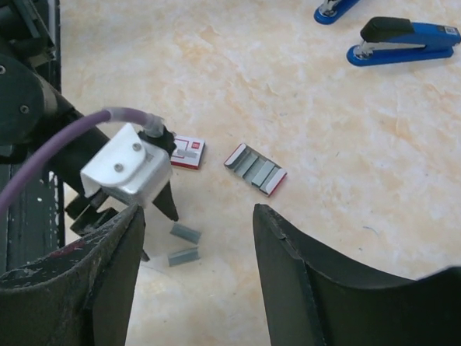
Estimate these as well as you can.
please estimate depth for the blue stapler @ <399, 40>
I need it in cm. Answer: Approximately 46.3 cm.
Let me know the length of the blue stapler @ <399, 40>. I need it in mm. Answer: It's 139 mm long.
